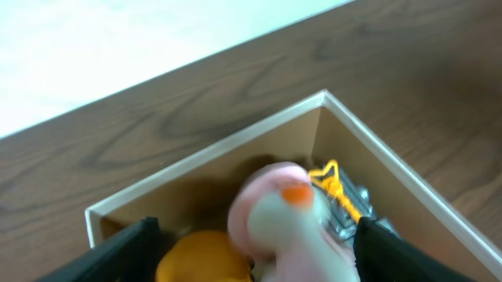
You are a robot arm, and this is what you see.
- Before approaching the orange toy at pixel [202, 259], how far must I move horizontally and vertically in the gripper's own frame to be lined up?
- Left 3.4 centimetres / down 7.7 centimetres
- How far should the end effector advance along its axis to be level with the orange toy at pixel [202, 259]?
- Approximately 4.9 centimetres
